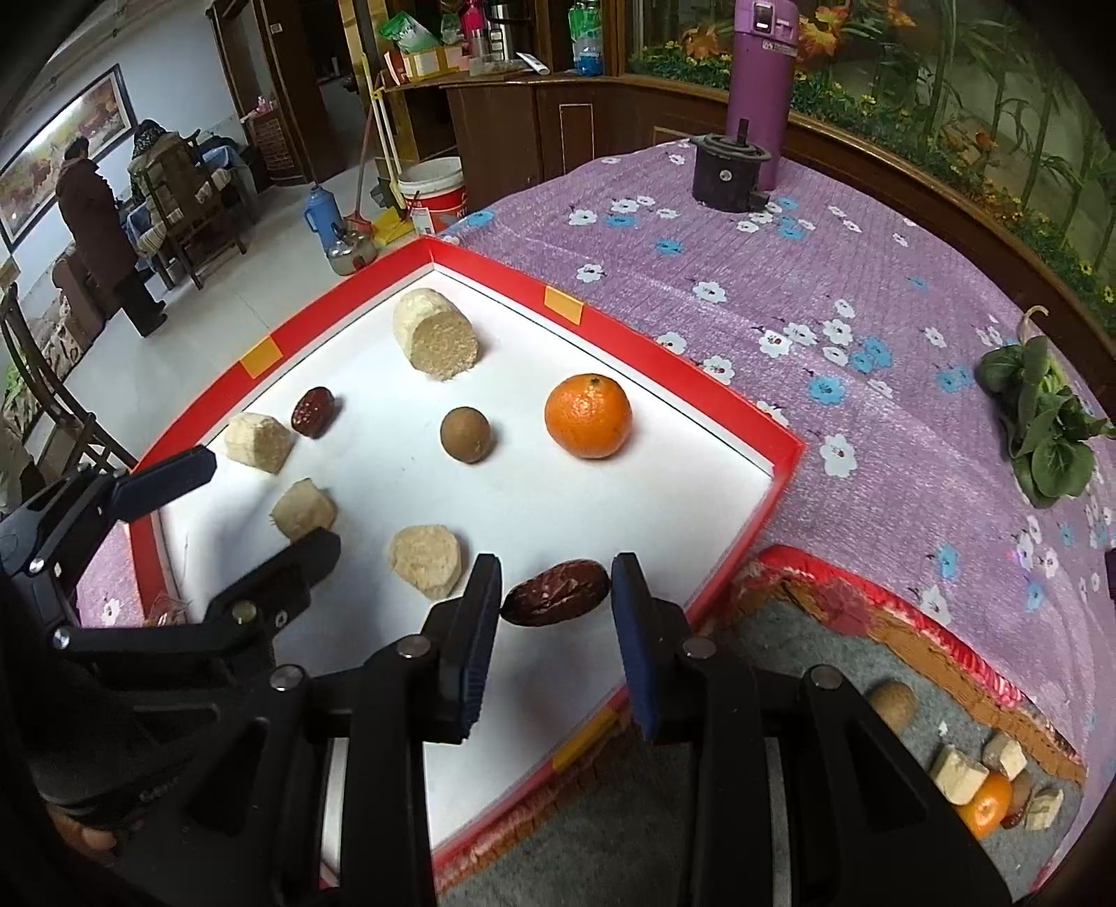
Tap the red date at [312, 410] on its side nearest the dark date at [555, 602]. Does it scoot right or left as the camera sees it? left
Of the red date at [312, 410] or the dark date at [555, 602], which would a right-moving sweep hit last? the dark date
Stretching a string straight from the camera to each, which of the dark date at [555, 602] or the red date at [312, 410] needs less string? the dark date
